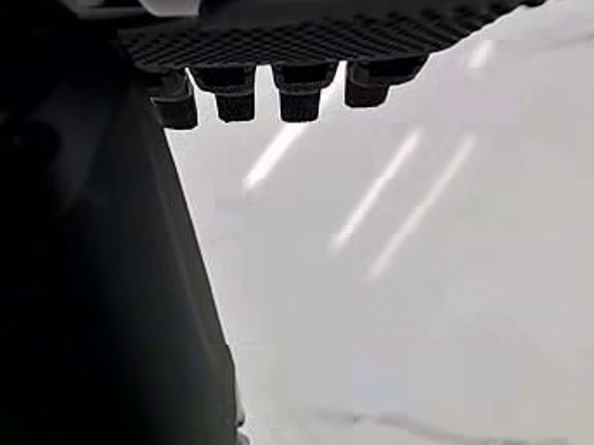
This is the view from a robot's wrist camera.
The point at (193,264) or the point at (437,212): which one is nearer the camera?

the point at (193,264)

What depth would a depth sensor at the camera report for the point at (290,205)?

69.4 cm

Out of the point at (399,44) and the point at (487,232), which is closer in?

the point at (399,44)

Guess how far the point at (250,395) is from the lens.

63.6 cm

What is the depth value of the point at (494,149)?

61.9 cm

Find the real distance, not the image one, between the point at (437,212) and the point at (487,232).

5.8 cm

